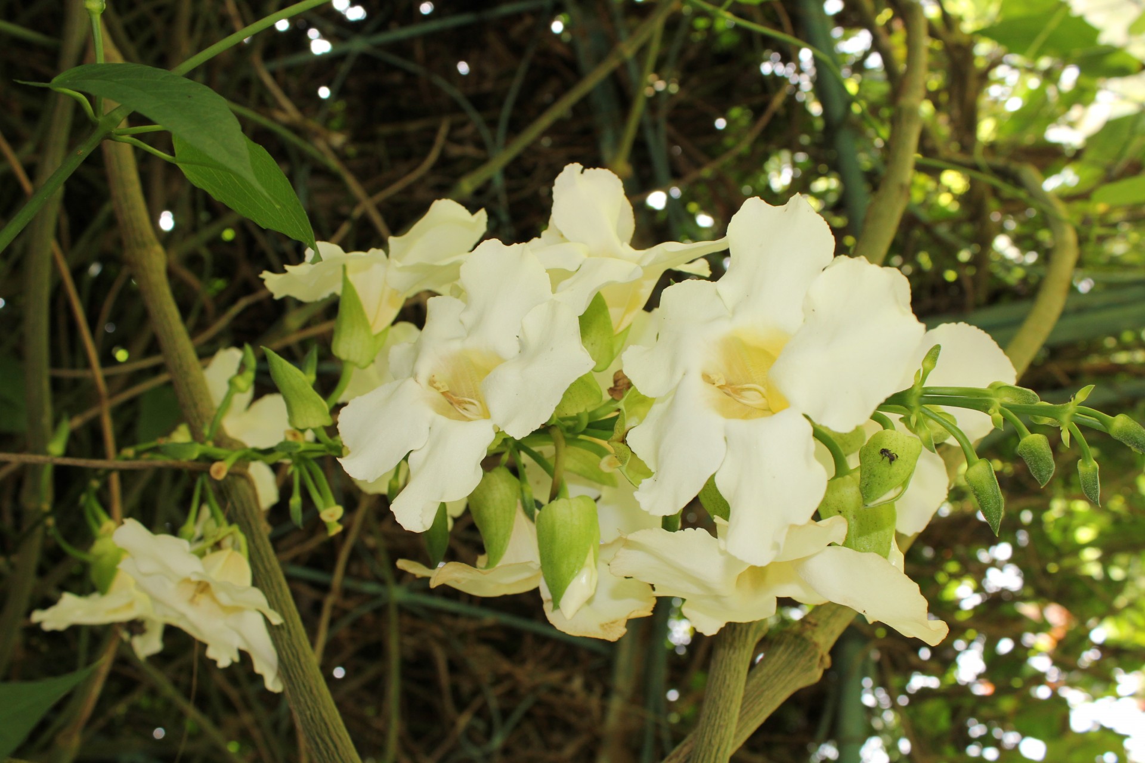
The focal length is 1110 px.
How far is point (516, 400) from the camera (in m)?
0.252
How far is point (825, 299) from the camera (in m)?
0.243
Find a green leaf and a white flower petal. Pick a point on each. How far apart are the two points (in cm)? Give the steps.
Green leaf: pixel (171, 109), depth: about 22.8 cm
White flower petal: pixel (850, 344), depth: about 23.7 cm
Difference in the image plane: about 15.0 cm
Depth difference = 23.7 - 22.8 = 0.9 cm
Total distance = sqrt(difference in the image plane^2 + depth difference^2) = sqrt(15.0^2 + 0.9^2) = 15.0 cm
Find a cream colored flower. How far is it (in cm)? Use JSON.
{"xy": [390, 270], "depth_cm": 30.6}
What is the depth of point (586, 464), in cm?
29.6
